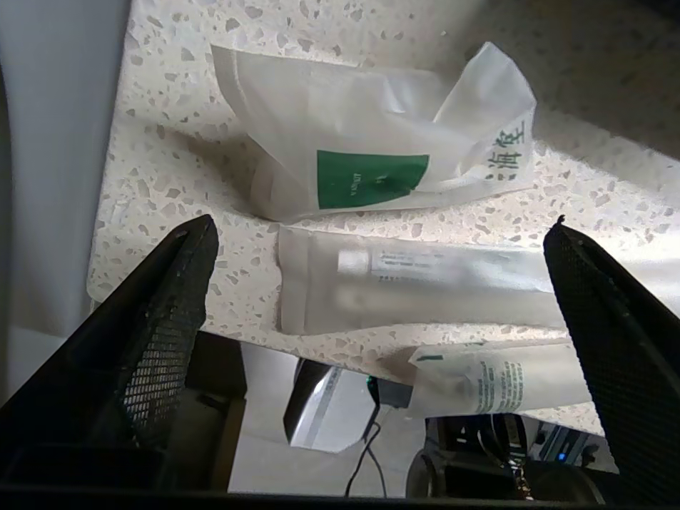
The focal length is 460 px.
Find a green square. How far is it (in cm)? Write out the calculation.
Pixel: (363, 179)
Edges: (316, 179), (418, 183)
Span in the image = √((418 - 316)² + (183 - 179)²) = 102 px
Physical span ≈ 2.8 cm
Depth = focal length × physical span / span in the image = 460 × 2.8 / 102 = 12.6 cm
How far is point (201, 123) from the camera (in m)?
0.145
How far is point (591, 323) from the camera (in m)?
0.095
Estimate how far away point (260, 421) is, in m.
1.342
